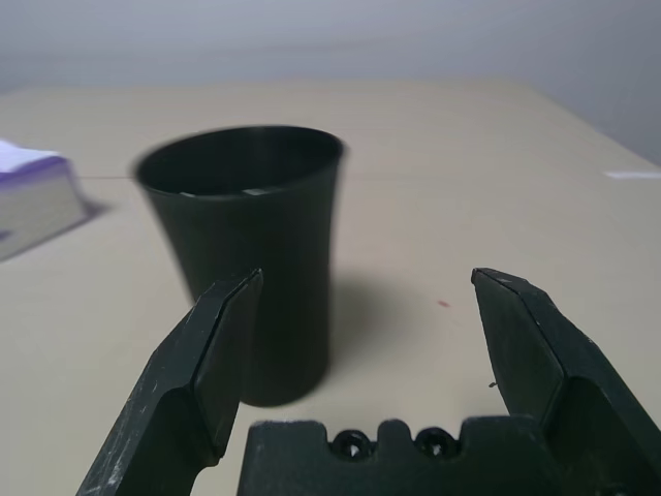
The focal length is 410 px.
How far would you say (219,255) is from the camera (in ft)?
0.480

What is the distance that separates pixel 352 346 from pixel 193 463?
148 millimetres

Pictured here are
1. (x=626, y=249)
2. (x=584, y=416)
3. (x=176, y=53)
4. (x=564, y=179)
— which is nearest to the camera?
(x=584, y=416)

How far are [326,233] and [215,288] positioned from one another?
7.5 cm

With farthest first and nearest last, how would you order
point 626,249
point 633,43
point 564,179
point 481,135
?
point 633,43
point 481,135
point 564,179
point 626,249

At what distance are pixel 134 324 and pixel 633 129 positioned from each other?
1.344m

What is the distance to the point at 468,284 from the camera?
0.266 metres

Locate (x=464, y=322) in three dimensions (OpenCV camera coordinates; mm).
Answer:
(80, 44, 236)

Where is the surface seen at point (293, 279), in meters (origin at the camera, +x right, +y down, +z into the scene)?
(-0.013, 0.013, 0.165)

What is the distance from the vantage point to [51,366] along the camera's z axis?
0.724 ft

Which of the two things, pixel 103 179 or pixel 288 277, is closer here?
pixel 288 277

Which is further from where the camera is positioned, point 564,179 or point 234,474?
point 564,179

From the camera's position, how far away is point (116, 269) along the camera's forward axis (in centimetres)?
30.2

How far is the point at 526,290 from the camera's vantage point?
10.0cm

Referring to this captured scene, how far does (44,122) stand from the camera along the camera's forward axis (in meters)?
0.719

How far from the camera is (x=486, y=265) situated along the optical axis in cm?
28.4

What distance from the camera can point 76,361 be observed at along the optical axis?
0.223 metres

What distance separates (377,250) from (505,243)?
0.097 meters

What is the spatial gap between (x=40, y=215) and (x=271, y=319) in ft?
0.918

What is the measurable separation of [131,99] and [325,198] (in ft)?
2.834

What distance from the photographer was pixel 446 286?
266mm

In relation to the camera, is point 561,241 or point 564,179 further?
point 564,179

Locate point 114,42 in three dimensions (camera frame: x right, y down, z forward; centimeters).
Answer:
(-59.5, -57.2, 113.2)
